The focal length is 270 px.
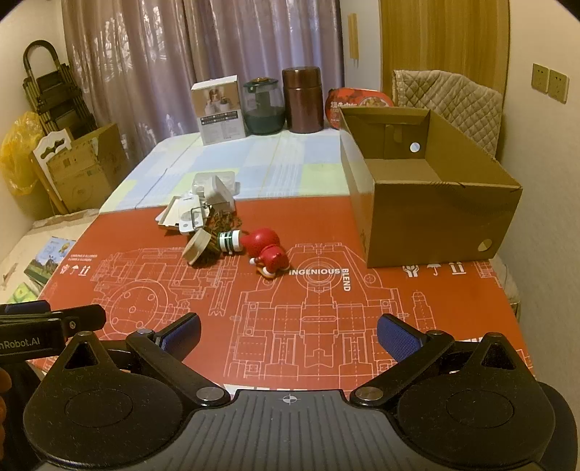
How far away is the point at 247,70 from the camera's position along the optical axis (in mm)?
1352

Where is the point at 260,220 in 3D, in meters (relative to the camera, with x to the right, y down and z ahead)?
(-0.048, -0.052, 0.458)

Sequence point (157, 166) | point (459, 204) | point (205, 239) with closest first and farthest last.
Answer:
point (459, 204) < point (205, 239) < point (157, 166)

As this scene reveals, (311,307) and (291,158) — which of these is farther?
(291,158)

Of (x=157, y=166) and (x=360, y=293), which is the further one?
(x=157, y=166)

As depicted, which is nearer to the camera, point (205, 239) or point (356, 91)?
point (205, 239)

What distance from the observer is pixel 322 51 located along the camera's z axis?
127.6 centimetres

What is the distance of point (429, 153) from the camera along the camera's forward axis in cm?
53.7

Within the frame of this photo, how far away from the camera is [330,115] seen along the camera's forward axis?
72.1 cm

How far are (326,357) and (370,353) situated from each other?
4.8 cm

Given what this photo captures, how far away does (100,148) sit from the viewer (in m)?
1.015

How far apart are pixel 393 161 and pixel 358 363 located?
0.475 metres

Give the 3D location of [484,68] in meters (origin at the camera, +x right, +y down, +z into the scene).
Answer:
(0.672, -0.627, 0.583)

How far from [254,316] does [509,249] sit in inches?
39.15

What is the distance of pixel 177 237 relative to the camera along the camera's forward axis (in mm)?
448

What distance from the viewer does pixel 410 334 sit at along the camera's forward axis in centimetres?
9.8

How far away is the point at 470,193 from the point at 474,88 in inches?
27.42

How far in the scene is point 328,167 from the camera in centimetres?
57.1

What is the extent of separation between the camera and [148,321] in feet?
1.055

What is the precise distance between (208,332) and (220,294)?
58 mm

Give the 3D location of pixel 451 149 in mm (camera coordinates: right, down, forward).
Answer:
(312, -196, 427)

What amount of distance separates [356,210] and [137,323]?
35.7 cm

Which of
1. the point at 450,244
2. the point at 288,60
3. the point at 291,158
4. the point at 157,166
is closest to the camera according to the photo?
the point at 450,244
